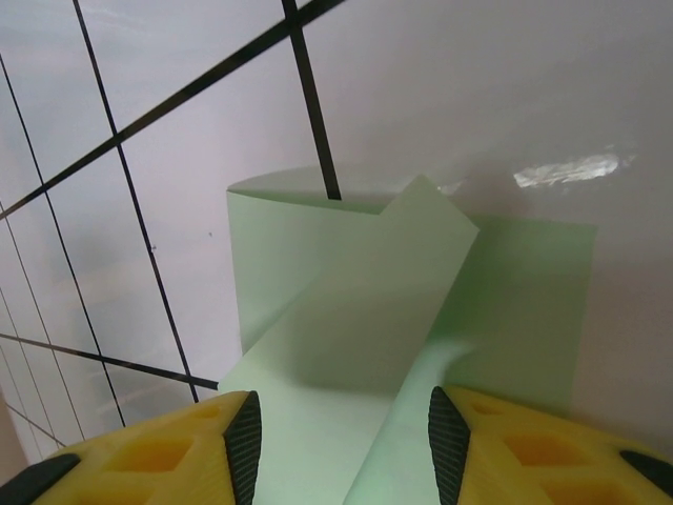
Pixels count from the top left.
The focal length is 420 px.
What's the distance from my viewpoint to the spot at column 145, row 202?
A. 0.040 m
B. 0.156 m
C. 0.063 m
D. 0.100 m
B. 0.156 m
whats closer to the camera the spot at column 90, row 237 or the spot at column 304, row 128
A. the spot at column 90, row 237
B. the spot at column 304, row 128
B. the spot at column 304, row 128
Hey, which is nearer the camera, the spot at column 437, row 320 or the spot at column 68, row 198?
A. the spot at column 68, row 198
B. the spot at column 437, row 320
B. the spot at column 437, row 320
Distance from camera to the spot at column 269, row 179: does it exceed 0.074 m?
A. Yes
B. No
A. Yes
